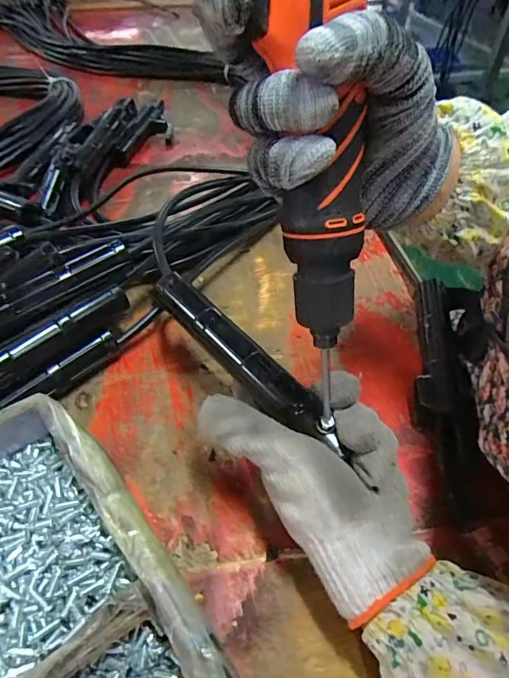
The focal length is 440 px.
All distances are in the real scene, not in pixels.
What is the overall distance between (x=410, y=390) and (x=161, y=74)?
81.9 centimetres

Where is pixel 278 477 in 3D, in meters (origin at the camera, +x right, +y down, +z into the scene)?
(0.013, 0.079, 0.248)

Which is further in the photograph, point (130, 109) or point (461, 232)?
point (130, 109)

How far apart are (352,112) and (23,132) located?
628 millimetres

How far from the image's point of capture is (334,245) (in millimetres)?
213

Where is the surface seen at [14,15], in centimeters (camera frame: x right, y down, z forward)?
(-60.4, -80.8, 112.1)

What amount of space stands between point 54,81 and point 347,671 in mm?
907

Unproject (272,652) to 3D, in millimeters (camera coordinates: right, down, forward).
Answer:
(10, 177, 243)

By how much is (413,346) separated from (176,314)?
21.7 cm

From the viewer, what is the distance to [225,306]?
44.3 cm

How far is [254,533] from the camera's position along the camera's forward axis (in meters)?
0.288

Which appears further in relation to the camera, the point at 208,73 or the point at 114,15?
the point at 114,15

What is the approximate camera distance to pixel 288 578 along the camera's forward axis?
26.9cm

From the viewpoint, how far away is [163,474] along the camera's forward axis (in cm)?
31.7

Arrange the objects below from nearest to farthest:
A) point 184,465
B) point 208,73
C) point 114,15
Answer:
point 184,465
point 208,73
point 114,15

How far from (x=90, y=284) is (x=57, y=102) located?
51.5 centimetres

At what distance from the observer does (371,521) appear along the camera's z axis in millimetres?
237

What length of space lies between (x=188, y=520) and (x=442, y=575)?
6.15 inches

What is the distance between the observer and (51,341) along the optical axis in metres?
0.342

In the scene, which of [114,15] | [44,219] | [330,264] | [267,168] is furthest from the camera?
[114,15]

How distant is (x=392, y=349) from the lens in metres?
0.402

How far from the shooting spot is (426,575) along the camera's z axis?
0.226 meters

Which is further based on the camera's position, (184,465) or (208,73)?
(208,73)
